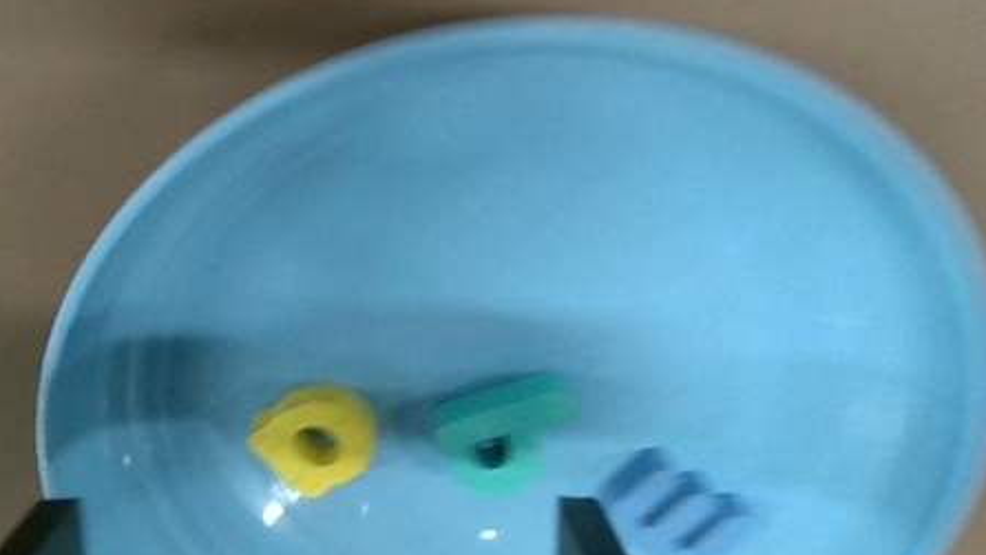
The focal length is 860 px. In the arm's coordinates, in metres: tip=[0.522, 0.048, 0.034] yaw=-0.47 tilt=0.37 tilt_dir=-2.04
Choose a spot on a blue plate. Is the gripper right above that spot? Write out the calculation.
Blue plate: at (642, 211)
Going straight down, the gripper lands at: (329, 410)
Offset right in the image ≈ 0.068 m
Offset up in the image ≈ 0.046 m
Image right, in the arm's axes = (cos(yaw), sin(yaw)) = (cos(-0.47), sin(-0.47)) = (0.892, -0.453)
Image up, in the arm's axes = (-sin(yaw), cos(yaw)) = (0.453, 0.892)
Move = offset right × image right + offset up × image up = 0.068 × (0.892, -0.453) + 0.046 × (0.453, 0.892) = (0.081, 0.010) m
Goal = tip + move = (0.522, 0.048) + (0.081, 0.010) = (0.603, 0.058) m
Distance to move = √(0.081² + 0.010²) = 0.082 m
Lined up (within 0.02 m)? 0.082 ≥ 0.02, so no
